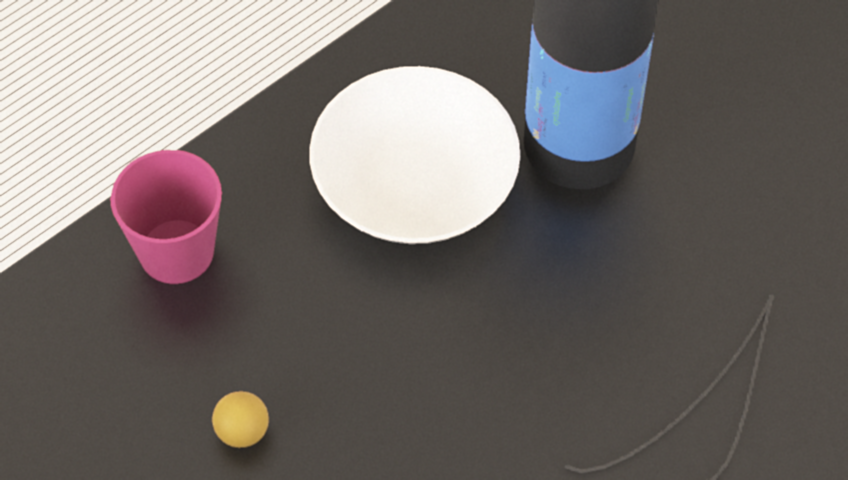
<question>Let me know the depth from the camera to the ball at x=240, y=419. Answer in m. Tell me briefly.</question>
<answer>Roughly 1.51 m.</answer>
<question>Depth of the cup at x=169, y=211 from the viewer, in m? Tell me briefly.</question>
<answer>Close to 1.62 m.</answer>
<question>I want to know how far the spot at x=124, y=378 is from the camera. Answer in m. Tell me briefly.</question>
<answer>1.57 m.</answer>
